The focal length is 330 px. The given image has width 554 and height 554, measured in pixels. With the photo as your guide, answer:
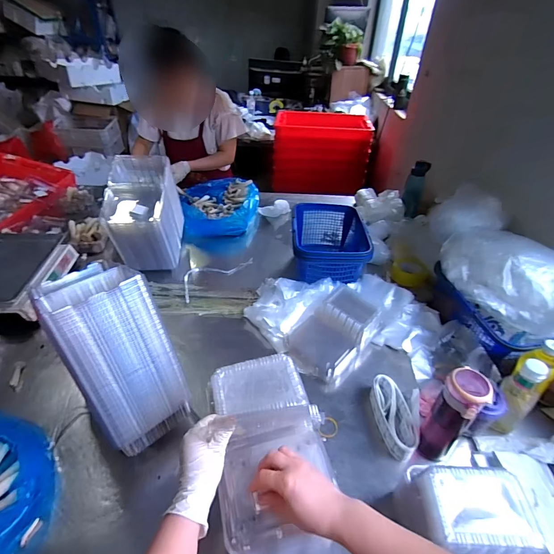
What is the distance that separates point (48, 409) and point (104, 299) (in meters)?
0.409

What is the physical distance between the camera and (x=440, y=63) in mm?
1500

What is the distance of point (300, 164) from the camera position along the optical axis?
204.2 cm

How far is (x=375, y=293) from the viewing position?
1.003m

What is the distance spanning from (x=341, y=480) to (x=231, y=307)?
532 millimetres

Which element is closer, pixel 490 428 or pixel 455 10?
pixel 490 428

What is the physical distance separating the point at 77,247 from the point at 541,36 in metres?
1.585

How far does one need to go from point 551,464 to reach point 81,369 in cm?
91.3

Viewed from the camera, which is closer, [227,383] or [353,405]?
[227,383]

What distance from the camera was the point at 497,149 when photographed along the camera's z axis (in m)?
1.180

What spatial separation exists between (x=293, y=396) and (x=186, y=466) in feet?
0.617

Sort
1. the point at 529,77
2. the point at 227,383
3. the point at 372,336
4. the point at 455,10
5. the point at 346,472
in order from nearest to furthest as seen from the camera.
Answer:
the point at 227,383
the point at 346,472
the point at 372,336
the point at 529,77
the point at 455,10

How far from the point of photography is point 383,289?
1.004 m

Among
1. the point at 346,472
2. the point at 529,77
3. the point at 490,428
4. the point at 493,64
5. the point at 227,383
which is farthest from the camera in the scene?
the point at 493,64

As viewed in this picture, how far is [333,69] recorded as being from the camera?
243.8cm

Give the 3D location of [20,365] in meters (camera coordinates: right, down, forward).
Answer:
(-0.617, 0.213, 0.804)

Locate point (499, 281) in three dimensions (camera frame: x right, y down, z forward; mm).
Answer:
(538, 11, 811)

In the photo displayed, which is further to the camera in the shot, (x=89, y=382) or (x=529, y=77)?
(x=529, y=77)

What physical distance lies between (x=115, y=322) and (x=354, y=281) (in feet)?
2.269

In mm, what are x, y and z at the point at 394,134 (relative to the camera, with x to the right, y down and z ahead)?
(700, -847, 1991)

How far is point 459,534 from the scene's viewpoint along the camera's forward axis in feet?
1.561

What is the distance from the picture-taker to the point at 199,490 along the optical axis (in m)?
0.427

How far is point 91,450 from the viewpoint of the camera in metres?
0.686
